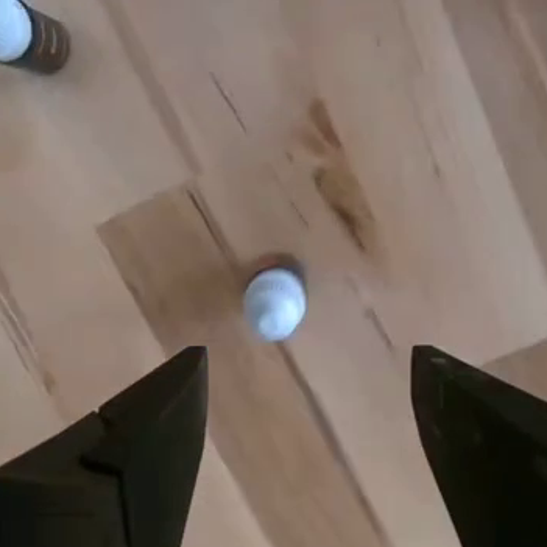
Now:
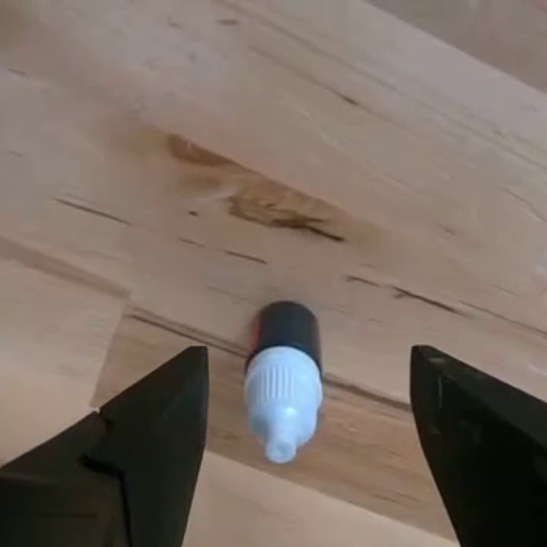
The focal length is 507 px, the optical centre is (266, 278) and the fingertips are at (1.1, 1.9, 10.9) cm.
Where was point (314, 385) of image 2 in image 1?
[299, 314]
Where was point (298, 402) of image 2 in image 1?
[289, 312]
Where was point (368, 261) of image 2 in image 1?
[367, 274]
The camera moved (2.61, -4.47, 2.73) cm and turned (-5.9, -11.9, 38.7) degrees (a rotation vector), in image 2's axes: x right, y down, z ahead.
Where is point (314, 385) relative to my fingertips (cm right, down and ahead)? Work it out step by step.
Same point in image 1: (299, 314)
Lens distortion: small
With the camera's turn undone = (299, 314) rotated by (5.9, 11.9, -38.7) degrees = (399, 201)
Disparity in y = 201 − 385 = -184 px
Pixels from centre = 201 − 278 = -77 px
Depth = (focal length × move down − pixels from centre × move ahead) ÷ disparity = (507 × (-4.47) − (-77) × 2.73) ÷ (-184) = (-2266.29 − (-210.21)) ÷ (-184) = -2056.08 ÷ (-184) = 11.2 cm
Right of the camera = (x − centre x) × depth ÷ focal length = (314 − 266) × 11.2 ÷ 507 = 1.1 cm
Down from the camera = (y − centre y) × depth ÷ focal length = (385 − 278) × 11.2 ÷ 507 = 2.4 cm
Offset = (right, down, depth) − fingertips = (1.1, 2.4, 11.2) − (1.1, 1.9, 10.9) = (0.0, 0.5, 0.3) cm
Between the fingers? yes
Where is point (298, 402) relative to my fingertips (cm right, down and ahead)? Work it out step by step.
Same point in image 1: (289, 312)
Lens distortion: small
With the camera's turn undone = (289, 312) rotated by (5.9, 11.9, -38.7) degrees = (389, 206)
Disparity in y = 206 − 402 = -196 px
Pixels from centre = 206 − 278 = -72 px
Depth = (focal length × move down − pixels from centre × move ahead) ÷ disparity = (507 × (-4.47) − (-72) × 2.73) ÷ (-196) = (-2266.29 − (-196.56)) ÷ (-196) = -2069.73 ÷ (-196) = 10.6 cm
Right of the camera = (x − centre x) × depth ÷ focal length = (298 − 266) × 10.6 ÷ 507 = 0.7 cm
Down from the camera = (y − centre y) × depth ÷ focal length = (402 − 278) × 10.6 ÷ 507 = 2.6 cm
Offset = (right, down, depth) − fingertips = (0.7, 2.6, 10.6) − (1.1, 1.9, 10.9) = (-0.4, 0.7, -0.3) cm
Between the fingers? yes
